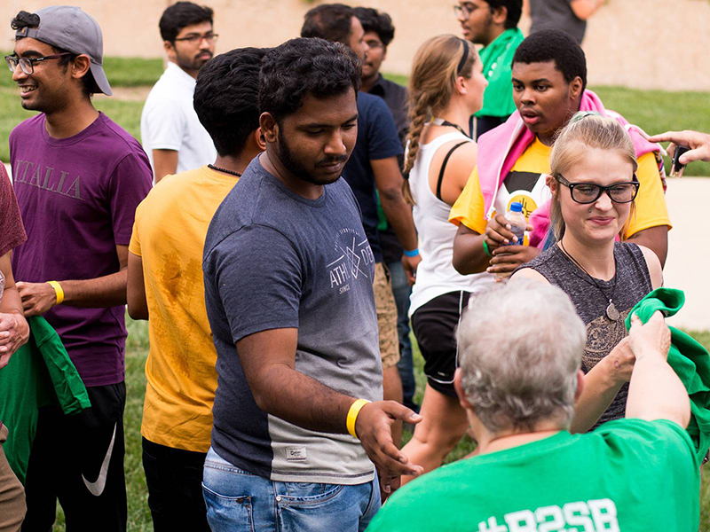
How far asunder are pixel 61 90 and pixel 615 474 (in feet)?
14.0

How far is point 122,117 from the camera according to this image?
1180 inches

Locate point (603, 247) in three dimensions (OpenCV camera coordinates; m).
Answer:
(0.79, -0.06, 5.61)

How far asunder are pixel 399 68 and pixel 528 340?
1622 inches

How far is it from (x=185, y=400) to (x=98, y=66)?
2.13m

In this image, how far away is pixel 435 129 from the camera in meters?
8.88

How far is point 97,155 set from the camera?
23.2ft

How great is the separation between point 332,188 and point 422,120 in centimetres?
359

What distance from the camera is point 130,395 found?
1164 centimetres

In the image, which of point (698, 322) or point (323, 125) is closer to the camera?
point (323, 125)

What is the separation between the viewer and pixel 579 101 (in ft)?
24.6

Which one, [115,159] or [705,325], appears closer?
[115,159]

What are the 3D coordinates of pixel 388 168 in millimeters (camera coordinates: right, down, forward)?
(189, -552, 10043)

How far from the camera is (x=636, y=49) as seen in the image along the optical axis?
44.7 meters

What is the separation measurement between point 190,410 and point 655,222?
196 centimetres

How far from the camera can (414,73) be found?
911cm

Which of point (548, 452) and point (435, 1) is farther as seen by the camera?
point (435, 1)

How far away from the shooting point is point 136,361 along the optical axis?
1278 cm

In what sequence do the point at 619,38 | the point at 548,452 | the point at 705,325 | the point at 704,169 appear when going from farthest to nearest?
1. the point at 619,38
2. the point at 704,169
3. the point at 705,325
4. the point at 548,452

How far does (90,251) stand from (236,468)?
2247 mm

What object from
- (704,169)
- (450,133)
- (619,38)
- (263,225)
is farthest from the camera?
(619,38)

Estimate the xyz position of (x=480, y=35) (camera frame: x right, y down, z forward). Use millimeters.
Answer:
(868, -1591, 12206)

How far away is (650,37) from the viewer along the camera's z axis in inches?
1770
